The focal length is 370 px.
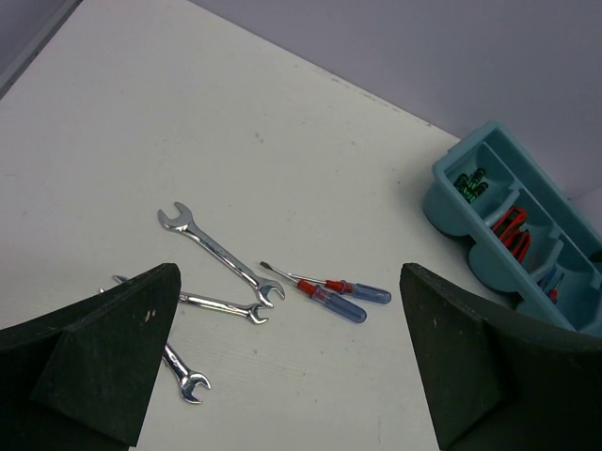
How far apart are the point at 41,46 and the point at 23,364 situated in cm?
56.5

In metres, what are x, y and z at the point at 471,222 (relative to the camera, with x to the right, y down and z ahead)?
(0.256, -0.013, 0.557)

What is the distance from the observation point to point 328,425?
41.3cm

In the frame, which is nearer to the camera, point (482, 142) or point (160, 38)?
point (160, 38)

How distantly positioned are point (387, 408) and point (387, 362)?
0.183ft

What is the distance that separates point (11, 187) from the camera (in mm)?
381

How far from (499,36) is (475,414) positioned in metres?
0.72

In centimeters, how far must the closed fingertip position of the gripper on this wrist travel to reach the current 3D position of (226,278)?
30.4

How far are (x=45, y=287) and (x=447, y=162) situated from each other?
56.6 cm

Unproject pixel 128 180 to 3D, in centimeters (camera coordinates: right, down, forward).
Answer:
(-21.1, -6.0, 43.9)

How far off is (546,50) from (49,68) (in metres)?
0.77

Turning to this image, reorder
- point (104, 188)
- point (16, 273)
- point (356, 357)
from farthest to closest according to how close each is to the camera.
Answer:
point (356, 357) > point (104, 188) > point (16, 273)

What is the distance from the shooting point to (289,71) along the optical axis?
659 mm

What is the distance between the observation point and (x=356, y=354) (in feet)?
1.53

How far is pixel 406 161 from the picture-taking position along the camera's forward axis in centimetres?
69.4

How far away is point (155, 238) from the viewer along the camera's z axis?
423 mm

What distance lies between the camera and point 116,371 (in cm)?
10.0

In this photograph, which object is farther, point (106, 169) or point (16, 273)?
point (106, 169)

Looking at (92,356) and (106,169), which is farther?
(106,169)

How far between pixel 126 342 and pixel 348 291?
40.8cm

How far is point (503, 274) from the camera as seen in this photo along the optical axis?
573 millimetres

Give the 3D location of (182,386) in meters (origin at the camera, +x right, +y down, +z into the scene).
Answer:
(-0.122, 0.157, 0.366)

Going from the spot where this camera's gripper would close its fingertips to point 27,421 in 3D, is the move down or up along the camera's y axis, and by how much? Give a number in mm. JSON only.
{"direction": "down", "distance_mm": 20}

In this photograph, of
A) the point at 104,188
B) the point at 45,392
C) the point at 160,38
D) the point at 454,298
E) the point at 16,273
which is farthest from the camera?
the point at 160,38

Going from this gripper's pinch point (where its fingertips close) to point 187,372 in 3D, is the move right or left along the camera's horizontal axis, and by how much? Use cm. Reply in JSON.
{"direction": "left", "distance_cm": 11.3}

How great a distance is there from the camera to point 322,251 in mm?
516

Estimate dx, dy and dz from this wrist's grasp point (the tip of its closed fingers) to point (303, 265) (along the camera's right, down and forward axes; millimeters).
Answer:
(5, 30, 343)
